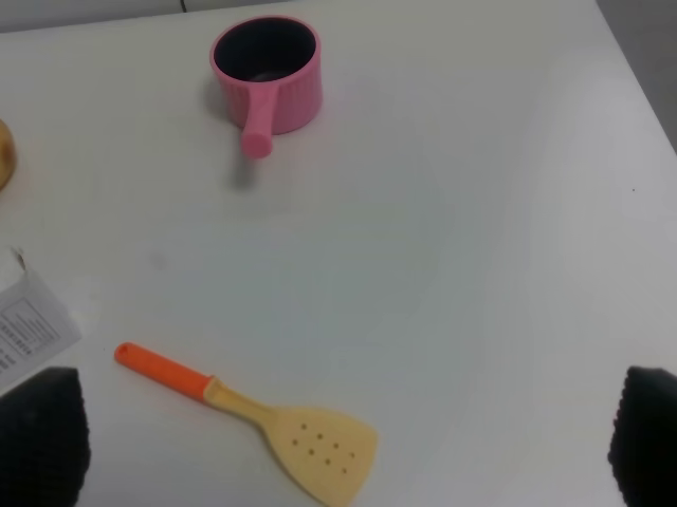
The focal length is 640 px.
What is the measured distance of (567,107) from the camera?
0.541 m

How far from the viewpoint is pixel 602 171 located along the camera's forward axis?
494mm

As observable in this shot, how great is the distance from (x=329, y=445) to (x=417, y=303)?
0.114 metres

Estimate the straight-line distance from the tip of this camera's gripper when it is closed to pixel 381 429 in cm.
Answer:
27.1

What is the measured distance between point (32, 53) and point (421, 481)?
21.45 inches

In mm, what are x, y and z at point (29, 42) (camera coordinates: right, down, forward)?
(-309, -210, 644)

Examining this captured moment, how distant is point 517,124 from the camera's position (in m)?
0.533

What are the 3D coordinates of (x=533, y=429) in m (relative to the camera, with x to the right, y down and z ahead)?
(0.111, 0.101, 0.375)

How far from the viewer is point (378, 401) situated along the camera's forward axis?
1.283ft

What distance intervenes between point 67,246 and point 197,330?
0.132 m

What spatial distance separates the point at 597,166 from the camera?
1.633 ft

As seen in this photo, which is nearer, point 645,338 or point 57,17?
point 645,338

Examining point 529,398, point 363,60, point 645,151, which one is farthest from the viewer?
point 363,60

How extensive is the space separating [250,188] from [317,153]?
2.52 inches

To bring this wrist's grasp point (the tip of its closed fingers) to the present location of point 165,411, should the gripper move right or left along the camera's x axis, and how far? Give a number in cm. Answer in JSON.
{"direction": "left", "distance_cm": 11.0}

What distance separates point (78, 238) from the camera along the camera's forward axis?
487 millimetres

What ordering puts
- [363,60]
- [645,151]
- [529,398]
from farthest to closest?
[363,60] → [645,151] → [529,398]

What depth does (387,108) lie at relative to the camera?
0.555 m

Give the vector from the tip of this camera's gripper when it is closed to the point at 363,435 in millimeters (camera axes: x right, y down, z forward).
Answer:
(11, 75, 255)

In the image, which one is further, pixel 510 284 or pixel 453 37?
pixel 453 37

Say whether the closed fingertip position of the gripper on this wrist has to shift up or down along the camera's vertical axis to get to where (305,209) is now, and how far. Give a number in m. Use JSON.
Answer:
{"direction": "up", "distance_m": 0.064}

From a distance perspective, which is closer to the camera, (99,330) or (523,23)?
(99,330)

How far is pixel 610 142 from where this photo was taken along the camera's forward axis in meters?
0.512

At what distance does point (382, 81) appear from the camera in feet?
1.891

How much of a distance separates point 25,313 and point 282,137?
0.804ft

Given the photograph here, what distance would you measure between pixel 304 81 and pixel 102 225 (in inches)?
7.46

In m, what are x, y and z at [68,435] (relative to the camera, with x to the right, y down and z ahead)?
(-0.046, 0.031, 0.111)
